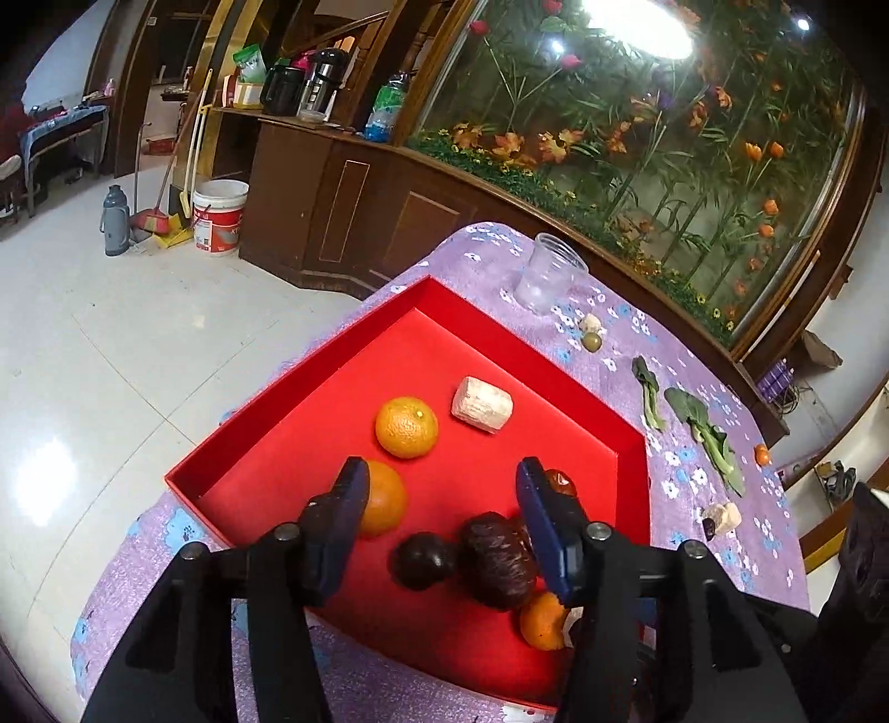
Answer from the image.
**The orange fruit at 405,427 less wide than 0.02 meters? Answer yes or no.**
no

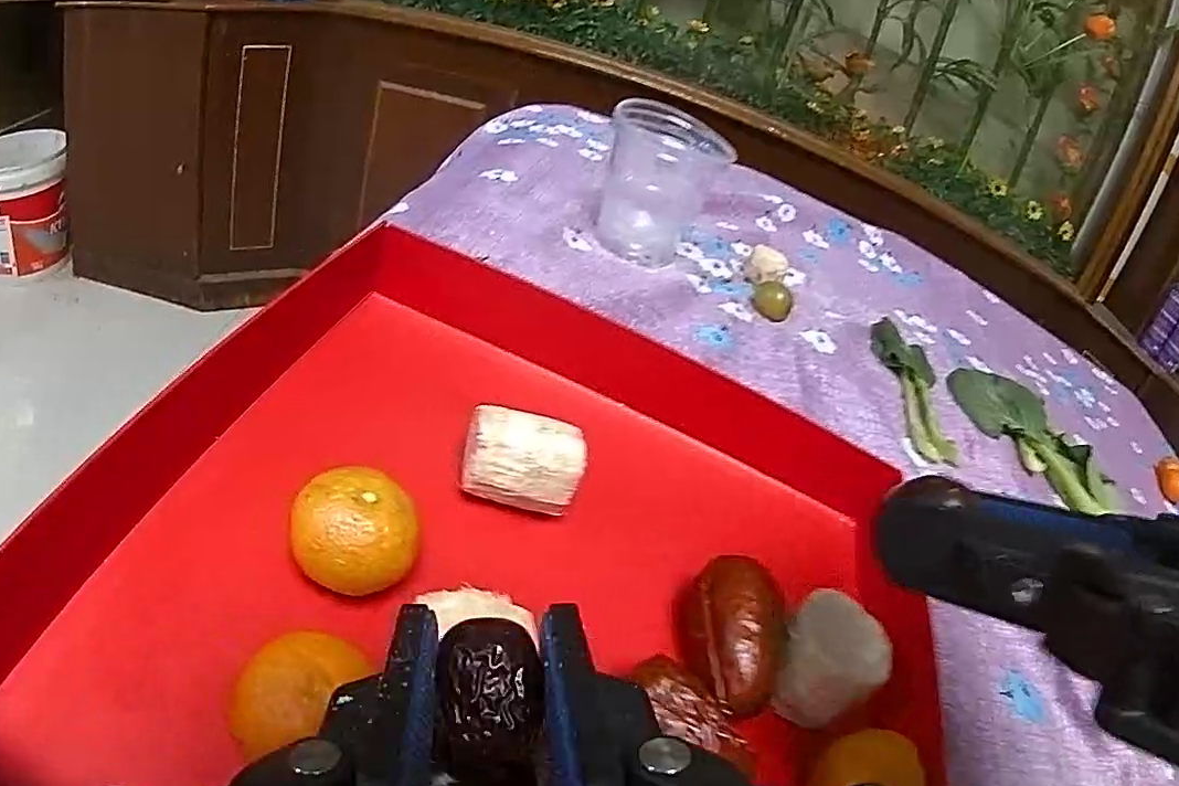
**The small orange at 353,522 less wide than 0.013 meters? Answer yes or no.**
no

